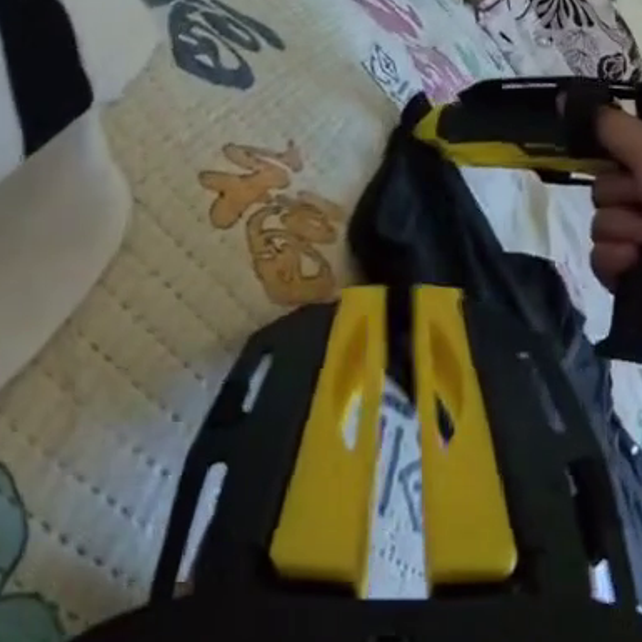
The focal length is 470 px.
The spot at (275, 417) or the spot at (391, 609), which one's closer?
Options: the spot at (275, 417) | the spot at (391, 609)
the spot at (391, 609)
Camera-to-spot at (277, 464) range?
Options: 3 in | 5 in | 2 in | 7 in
3 in
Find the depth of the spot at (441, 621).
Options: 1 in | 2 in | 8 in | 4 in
2 in
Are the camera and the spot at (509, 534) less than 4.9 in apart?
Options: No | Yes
Yes
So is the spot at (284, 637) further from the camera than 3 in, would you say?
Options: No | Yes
No
